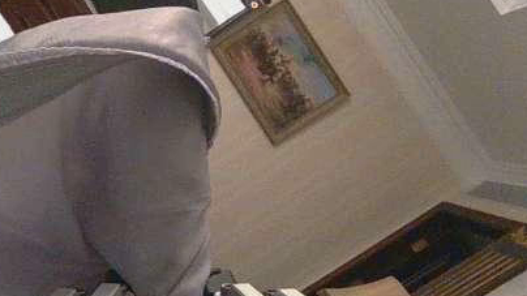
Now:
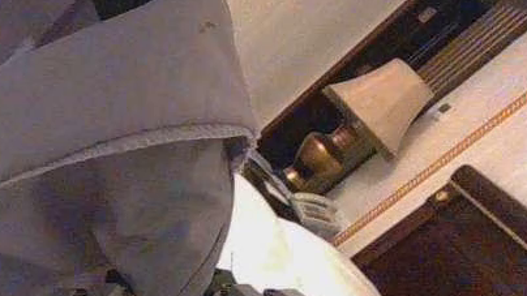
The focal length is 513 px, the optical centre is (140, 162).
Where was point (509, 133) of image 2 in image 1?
out of view
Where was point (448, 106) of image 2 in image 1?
out of view
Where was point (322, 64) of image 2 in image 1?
[319, 269]
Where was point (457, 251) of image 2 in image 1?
out of view
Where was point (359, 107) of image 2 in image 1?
out of view
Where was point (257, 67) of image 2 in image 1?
[254, 260]
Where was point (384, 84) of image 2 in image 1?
out of view
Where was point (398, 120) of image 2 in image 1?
out of view
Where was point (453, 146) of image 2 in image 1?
out of view
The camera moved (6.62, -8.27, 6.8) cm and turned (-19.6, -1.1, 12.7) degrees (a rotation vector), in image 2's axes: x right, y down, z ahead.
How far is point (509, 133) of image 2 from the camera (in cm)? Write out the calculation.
Same point in image 1: out of view, so can't triangulate
Depth by eye ≈ 189.1 cm
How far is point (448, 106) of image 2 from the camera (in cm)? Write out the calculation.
Same point in image 1: out of view, so can't triangulate
Depth by eye ≈ 227.0 cm
